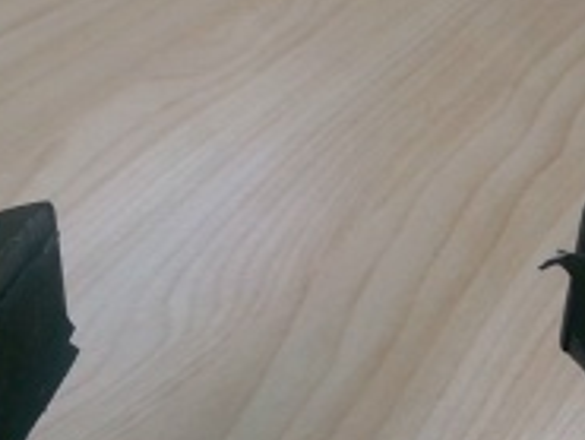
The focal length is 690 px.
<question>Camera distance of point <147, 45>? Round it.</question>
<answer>approx. 0.27 m</answer>
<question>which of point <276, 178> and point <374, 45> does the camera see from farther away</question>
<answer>point <374, 45></answer>
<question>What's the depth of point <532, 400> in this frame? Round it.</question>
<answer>approx. 0.21 m</answer>
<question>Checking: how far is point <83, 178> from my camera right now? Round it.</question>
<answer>approx. 0.23 m</answer>
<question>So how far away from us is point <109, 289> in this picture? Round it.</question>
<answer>approx. 0.21 m</answer>
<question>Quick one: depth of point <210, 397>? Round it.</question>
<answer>approx. 0.20 m</answer>
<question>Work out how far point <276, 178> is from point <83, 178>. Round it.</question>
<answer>approx. 0.07 m</answer>
